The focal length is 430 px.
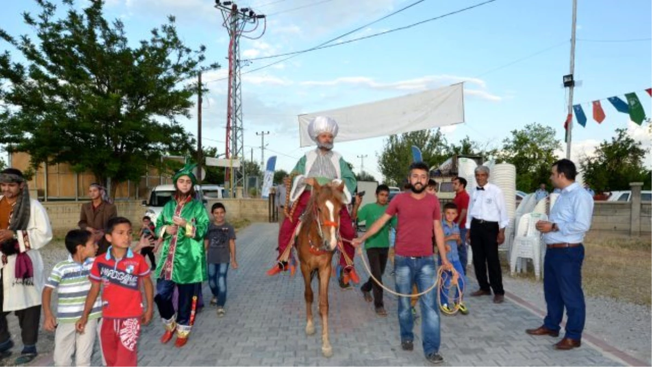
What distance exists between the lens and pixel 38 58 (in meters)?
15.2

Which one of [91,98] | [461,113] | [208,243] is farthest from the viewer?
[91,98]

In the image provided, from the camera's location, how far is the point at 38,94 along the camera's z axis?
1491cm

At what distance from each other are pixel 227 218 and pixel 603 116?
18.0m

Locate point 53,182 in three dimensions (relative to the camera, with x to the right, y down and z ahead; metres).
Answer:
(-11.64, -0.02, 18.44)

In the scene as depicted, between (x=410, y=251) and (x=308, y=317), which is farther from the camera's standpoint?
(x=308, y=317)

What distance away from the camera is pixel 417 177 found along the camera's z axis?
4.45 m

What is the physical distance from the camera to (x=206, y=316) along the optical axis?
614cm

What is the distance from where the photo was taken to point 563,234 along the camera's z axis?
4.79m

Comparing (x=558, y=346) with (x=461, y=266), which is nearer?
(x=558, y=346)

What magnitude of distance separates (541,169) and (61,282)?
32.5 metres

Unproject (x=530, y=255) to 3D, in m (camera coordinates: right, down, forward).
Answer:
(4.13, 1.45, 8.73)

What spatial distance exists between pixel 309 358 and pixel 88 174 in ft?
59.5

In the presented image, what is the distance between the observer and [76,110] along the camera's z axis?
15.2 meters

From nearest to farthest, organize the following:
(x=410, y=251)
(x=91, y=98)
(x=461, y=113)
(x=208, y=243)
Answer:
(x=410, y=251), (x=208, y=243), (x=461, y=113), (x=91, y=98)

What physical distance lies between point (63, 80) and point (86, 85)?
3.14ft

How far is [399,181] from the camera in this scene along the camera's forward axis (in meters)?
41.5

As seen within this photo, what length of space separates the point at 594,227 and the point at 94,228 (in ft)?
56.7

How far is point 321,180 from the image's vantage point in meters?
5.37

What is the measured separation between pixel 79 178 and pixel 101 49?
6412mm

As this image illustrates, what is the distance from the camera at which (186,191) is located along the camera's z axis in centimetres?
495

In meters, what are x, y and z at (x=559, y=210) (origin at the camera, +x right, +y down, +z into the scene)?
(2.64, 0.31, 4.88)

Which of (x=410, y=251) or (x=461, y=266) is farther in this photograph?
(x=461, y=266)
